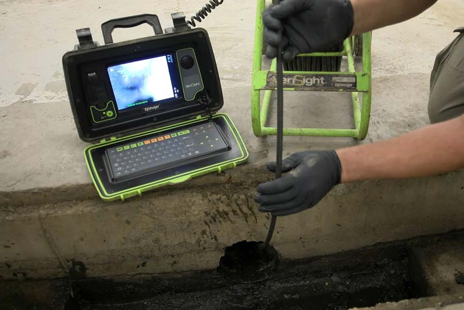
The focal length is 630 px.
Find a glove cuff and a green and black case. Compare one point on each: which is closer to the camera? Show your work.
Glove cuff: pixel (337, 168), depth ≈ 129.3 cm
Green and black case: pixel (149, 115), depth ≈ 153.1 cm
Comparison: 129.3 < 153.1
Closer: glove cuff
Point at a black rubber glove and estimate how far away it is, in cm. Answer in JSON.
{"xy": [300, 183], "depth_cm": 127.7}
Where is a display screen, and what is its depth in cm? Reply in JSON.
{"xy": [145, 81], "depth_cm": 150.1}
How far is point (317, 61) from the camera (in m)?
1.758
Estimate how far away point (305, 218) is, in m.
1.604
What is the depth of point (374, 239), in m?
1.703
